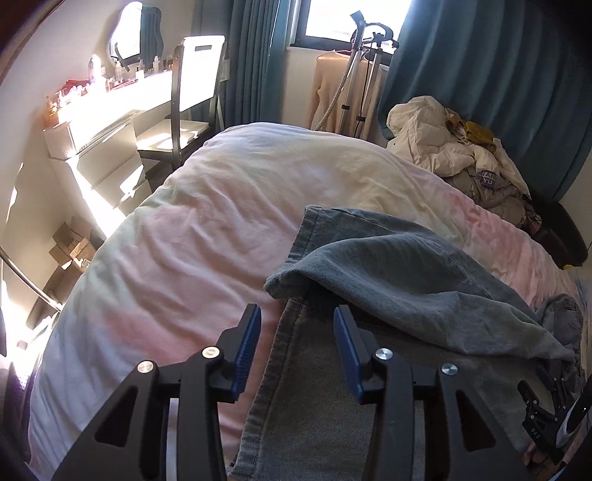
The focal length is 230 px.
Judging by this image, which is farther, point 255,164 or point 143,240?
point 255,164

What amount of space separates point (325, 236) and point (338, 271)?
0.091 metres

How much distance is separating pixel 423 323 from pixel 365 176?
276mm

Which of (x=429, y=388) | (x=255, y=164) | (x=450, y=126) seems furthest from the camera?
(x=450, y=126)

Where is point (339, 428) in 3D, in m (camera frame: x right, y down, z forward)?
(0.040, 0.156, 0.156)

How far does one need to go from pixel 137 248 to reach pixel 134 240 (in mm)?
19

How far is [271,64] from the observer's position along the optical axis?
3.443ft

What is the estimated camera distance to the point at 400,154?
2.781 feet

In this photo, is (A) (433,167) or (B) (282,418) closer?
(B) (282,418)

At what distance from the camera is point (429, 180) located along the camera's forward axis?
0.420 m

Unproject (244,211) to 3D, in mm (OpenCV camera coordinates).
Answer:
(-67, -55, 292)

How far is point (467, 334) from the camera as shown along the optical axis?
0.219 metres

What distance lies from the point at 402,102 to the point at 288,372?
4.692 feet

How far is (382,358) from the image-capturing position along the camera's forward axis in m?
0.075

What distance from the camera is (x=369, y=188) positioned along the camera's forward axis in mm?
358

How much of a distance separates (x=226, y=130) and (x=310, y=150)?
0.244 metres

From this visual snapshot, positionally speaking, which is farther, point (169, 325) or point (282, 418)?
point (169, 325)

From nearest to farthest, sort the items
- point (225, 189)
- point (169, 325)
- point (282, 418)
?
1. point (282, 418)
2. point (169, 325)
3. point (225, 189)

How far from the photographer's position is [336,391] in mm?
181

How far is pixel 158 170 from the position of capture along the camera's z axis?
1008 mm

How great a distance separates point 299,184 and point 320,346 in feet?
0.795

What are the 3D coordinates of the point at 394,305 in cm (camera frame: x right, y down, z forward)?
(9.1, 4.7, 19.0)

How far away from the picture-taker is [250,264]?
25.5 centimetres
